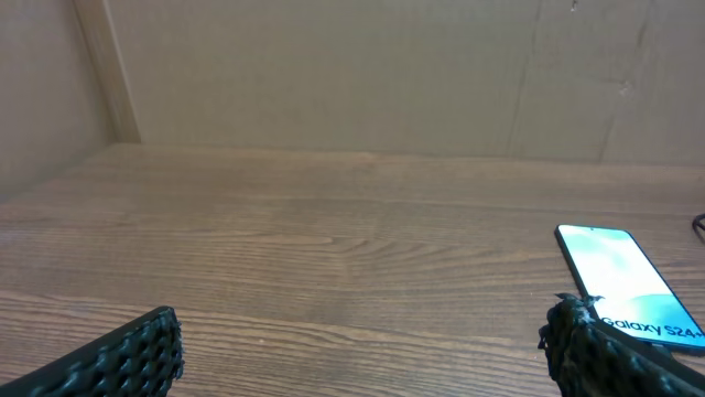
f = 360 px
What forward distance along the gripper's axis separates the fingertips from the phone? (in m) -> 0.160 m
Do we move right or left to line up with the phone? -> right
